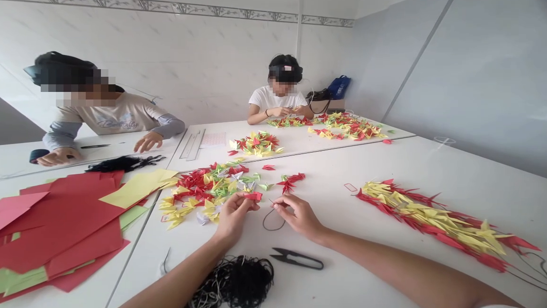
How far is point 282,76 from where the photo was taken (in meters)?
0.750

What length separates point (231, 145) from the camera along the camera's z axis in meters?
0.706

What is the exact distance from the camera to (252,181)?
1.630 feet

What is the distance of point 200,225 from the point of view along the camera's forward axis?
1.220ft

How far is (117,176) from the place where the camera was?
1.778 ft

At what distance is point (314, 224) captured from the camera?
1.020 ft

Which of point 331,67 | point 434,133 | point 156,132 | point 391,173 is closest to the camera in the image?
point 391,173

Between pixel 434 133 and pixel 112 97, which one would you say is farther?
pixel 434 133

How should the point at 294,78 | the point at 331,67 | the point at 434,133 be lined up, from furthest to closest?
1. the point at 331,67
2. the point at 434,133
3. the point at 294,78

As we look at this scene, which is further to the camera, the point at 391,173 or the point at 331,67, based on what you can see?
the point at 331,67

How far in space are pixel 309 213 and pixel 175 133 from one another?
36.28 inches

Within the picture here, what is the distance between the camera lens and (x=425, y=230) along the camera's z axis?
34.3cm

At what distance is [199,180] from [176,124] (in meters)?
0.625

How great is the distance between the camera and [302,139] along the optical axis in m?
0.773

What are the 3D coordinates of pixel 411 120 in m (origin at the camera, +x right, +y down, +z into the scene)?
(1.477, -0.474, 1.530)

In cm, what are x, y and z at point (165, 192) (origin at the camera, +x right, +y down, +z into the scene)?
(-32.3, 15.4, 46.9)

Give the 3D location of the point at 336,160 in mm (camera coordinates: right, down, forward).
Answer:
(260, 33, 615)

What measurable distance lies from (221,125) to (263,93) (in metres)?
0.399

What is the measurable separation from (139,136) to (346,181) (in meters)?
1.131

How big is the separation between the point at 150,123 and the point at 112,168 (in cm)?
53.6

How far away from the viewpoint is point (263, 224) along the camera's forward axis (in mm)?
370

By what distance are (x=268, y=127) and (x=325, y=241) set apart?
793 mm

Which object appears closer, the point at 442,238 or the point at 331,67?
the point at 442,238
